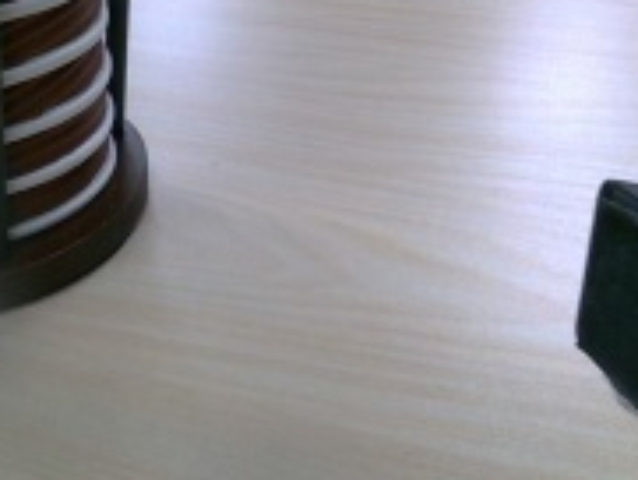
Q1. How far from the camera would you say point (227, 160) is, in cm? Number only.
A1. 25.0

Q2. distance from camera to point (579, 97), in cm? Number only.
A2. 30.8

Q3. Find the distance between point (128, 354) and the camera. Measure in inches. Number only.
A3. 7.0

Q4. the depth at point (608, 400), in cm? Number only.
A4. 18.3

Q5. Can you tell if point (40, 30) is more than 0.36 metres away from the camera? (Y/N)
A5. N

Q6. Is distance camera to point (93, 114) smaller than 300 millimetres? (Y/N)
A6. Y

